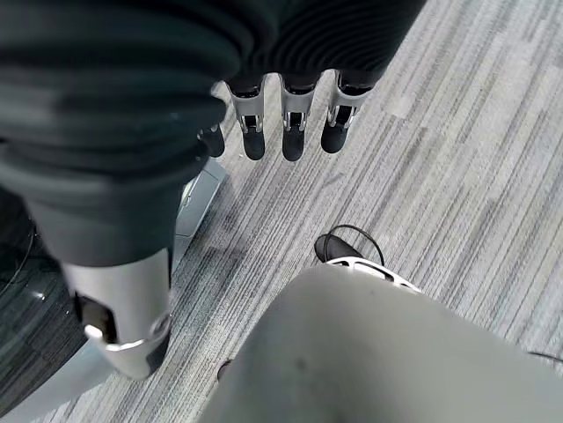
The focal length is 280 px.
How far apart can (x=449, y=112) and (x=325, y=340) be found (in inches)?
27.41

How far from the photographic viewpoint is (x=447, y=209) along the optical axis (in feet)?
1.930

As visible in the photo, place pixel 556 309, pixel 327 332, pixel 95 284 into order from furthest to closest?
pixel 556 309 > pixel 327 332 > pixel 95 284

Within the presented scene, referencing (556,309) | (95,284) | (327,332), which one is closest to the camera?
(95,284)

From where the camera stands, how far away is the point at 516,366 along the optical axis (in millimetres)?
92

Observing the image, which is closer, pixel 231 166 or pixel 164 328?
pixel 164 328

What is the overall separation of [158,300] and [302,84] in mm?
102

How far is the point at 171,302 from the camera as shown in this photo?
2.100 ft

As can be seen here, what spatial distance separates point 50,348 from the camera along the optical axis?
35.8 cm

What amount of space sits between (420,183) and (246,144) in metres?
0.542

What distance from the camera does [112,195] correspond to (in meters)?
0.057

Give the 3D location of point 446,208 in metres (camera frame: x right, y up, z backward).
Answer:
(0.378, 0.033, -0.589)

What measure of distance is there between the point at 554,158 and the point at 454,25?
0.362m

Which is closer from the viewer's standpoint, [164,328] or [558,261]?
[164,328]

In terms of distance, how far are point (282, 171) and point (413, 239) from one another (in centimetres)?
31.7

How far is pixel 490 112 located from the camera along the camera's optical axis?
1.958ft

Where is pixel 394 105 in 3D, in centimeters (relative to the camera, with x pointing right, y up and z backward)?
(28.4, 26.5, -62.2)

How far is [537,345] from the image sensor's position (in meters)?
0.541

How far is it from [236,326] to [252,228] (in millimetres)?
217

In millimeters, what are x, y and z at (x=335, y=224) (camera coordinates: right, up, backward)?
(149, 0, -605)

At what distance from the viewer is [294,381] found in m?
0.111

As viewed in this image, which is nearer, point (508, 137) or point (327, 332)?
point (327, 332)

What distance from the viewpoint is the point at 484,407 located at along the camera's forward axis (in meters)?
0.076
